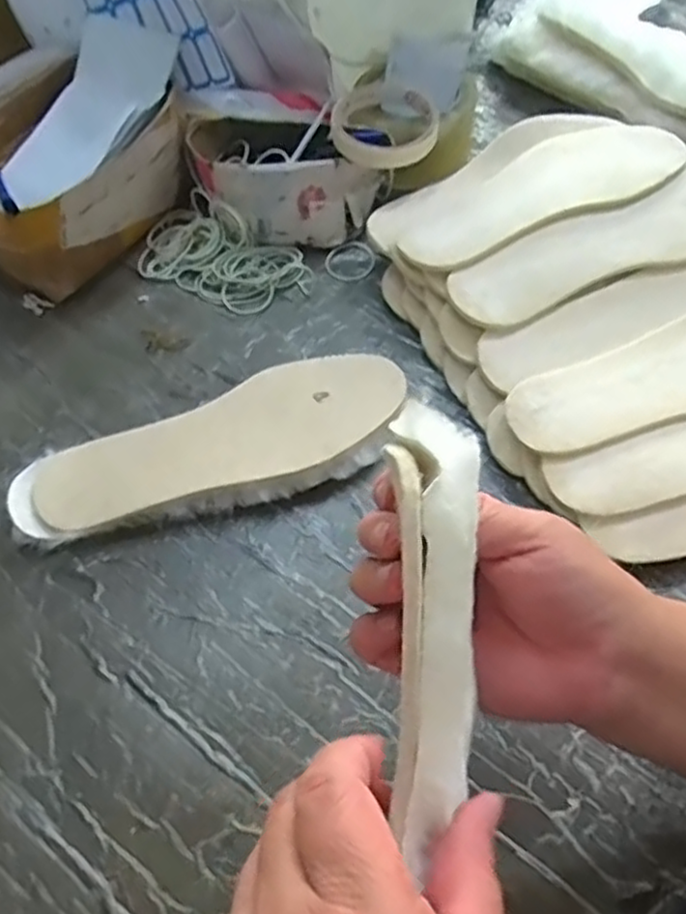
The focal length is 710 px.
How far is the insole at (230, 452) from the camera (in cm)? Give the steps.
Opposite edges: (12, 522), (406, 384)
Physical span ≈ 28.1 cm
Span in the image = √((406 − 12)² + (522 − 384)²) = 417 px
Distance = focal length × physical span / span in the image = 710 × 28.1 / 417 = 47.8 cm
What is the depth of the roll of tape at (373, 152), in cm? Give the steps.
Opposite edges: (330, 125), (439, 125)
Physical span ≈ 8.8 cm
Span in the image = 439 − 330 = 109 px
Distance = focal length × physical span / span in the image = 710 × 8.8 / 109 = 57.3 cm
